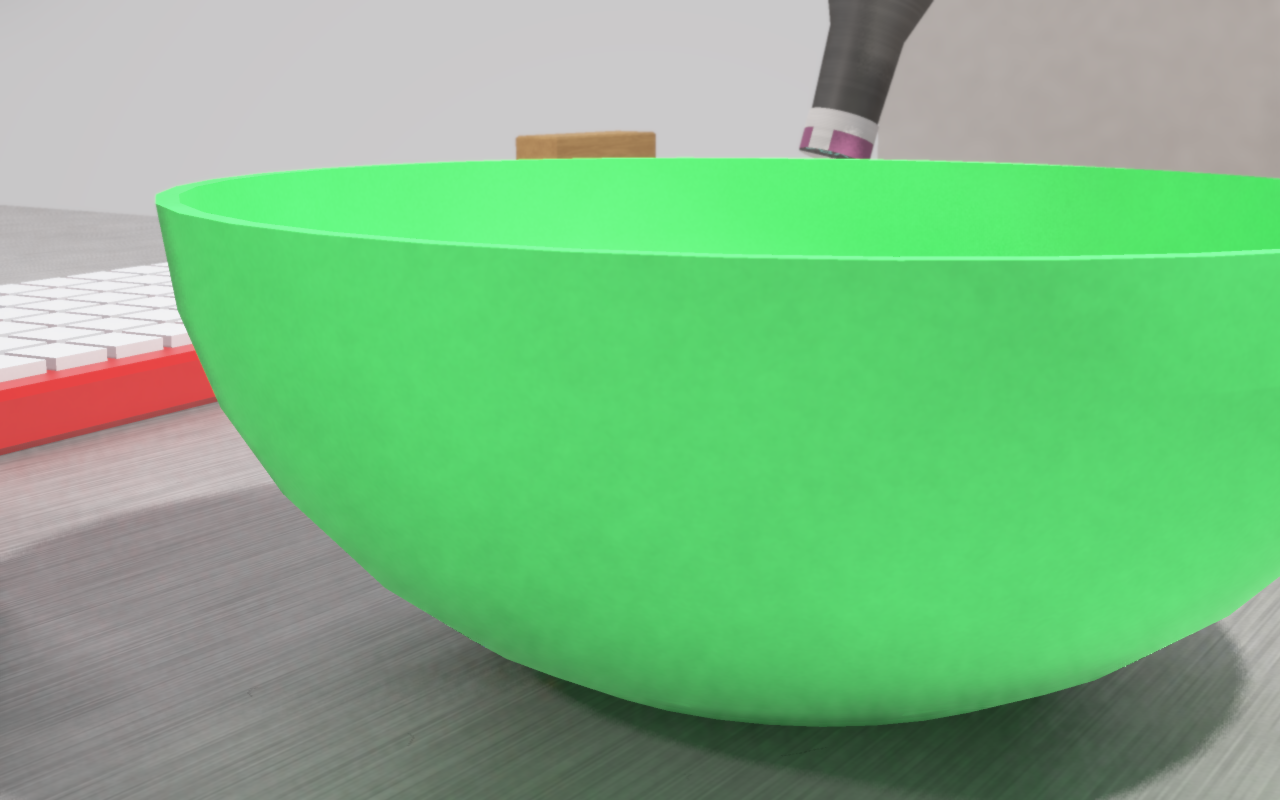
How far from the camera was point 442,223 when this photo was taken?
1.025 ft

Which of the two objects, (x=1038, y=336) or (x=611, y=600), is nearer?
(x=1038, y=336)

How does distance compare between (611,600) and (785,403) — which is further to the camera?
(611,600)

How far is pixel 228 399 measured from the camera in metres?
0.22

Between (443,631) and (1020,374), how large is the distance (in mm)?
121

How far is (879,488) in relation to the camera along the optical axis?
0.17 m

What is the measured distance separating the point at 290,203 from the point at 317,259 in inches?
4.07

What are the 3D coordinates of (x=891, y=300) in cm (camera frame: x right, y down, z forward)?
(2.3, -0.9, 16.3)

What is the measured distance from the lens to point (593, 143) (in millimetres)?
3148

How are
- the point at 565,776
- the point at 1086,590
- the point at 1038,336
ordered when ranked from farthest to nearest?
the point at 565,776 > the point at 1086,590 > the point at 1038,336

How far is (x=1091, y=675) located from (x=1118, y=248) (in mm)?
117

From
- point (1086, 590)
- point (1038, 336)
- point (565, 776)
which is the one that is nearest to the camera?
point (1038, 336)

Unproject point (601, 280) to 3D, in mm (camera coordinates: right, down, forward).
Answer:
(-4, -11, 167)

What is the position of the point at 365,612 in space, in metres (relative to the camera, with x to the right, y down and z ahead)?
(-0.042, 0.033, 0.269)

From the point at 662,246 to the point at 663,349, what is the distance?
6.60 inches

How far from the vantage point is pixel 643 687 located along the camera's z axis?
210 millimetres

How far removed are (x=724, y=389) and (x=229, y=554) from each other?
0.516 feet

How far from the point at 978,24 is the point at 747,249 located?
4.66 metres

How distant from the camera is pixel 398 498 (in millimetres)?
193

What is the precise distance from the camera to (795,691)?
0.20m

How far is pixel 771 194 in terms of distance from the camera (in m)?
0.34

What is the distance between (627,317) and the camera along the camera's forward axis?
16.7 centimetres
